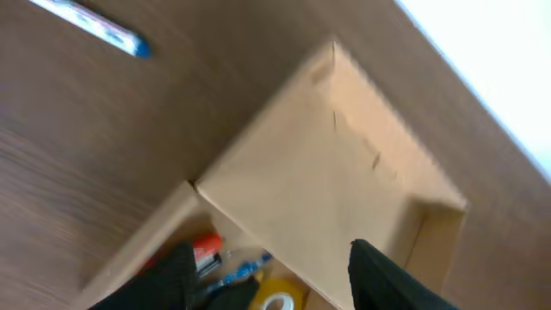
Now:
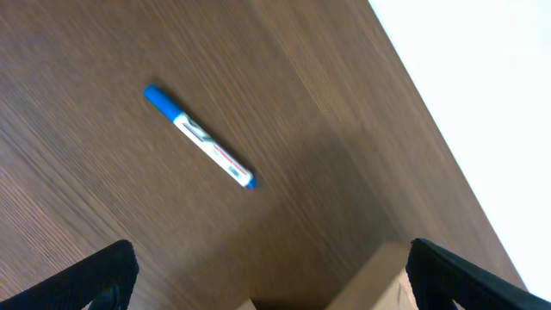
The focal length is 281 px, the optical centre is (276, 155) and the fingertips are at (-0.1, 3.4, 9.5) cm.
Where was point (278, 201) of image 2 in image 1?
[186, 68]
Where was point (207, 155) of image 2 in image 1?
[72, 24]
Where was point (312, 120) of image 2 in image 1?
out of view
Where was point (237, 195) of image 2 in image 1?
[128, 65]
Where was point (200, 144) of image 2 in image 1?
[55, 10]
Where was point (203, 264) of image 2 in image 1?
[117, 151]
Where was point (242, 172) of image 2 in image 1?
[123, 36]
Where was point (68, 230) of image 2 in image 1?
out of view
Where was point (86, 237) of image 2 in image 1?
out of view
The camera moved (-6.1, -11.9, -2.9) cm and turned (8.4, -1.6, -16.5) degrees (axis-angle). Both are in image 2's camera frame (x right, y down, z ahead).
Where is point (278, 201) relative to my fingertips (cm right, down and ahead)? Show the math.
Match in image 1: (186, 68)
Lens distortion: small
Corrected for the turn = (186, 68) rotated by (-8.4, 1.6, 16.5) degrees = (219, 92)
Disparity in y = 92 − 201 = -109 px
Pixels from centre = 92 − 155 = -63 px
Depth = (focal length × move down − pixels from centre × move ahead) ÷ disparity = (281 × (-11.9) − (-63) × (-2.9)) ÷ (-109) = (-3343.9 − 182.7) ÷ (-109) = -3526.6 ÷ (-109) = 32.4 cm
Right of the camera = (x − centre x) × depth ÷ focal length = (278 − 276) × 32.4 ÷ 281 = 0.2 cm
Down from the camera = (y − centre y) × depth ÷ focal length = (201 − 155) × 32.4 ÷ 281 = 5.3 cm
From the fingertips = (right, down, depth) − fingertips = (0.2, 5.3, 32.4) − (-0.1, 3.4, 9.5) = (0.3, 1.9, 22.9) cm
Between the fingers? no
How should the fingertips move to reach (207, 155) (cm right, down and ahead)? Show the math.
Match in image 1: (72, 24)
Lens distortion: small
Corrected for the turn = (72, 24) rotated by (-8.4, 1.6, 16.5) degrees = (132, 27)
Disparity in y = 27 − 155 = -128 px
Pixels from centre = 27 − 155 = -128 px
Depth = (focal length × move down − pixels from centre × move ahead) ÷ disparity = (281 × (-11.9) − (-128) × (-2.9)) ÷ (-128) = (-3343.9 − 371.2) ÷ (-128) = -3715.1 ÷ (-128) = 29.0 cm
Right of the camera = (x − centre x) × depth ÷ focal length = (207 − 276) × 29.0 ÷ 281 = -7.1 cm
Down from the camera = (y − centre y) × depth ÷ focal length = (155 − 155) × 29.0 ÷ 281 = 0.0 cm
From the fingertips = (right, down, depth) − fingertips = (-7.1, 0.0, 29.0) − (-0.1, 3.4, 9.5) = (-7.0, -3.4, 19.5) cm
Between the fingers? no
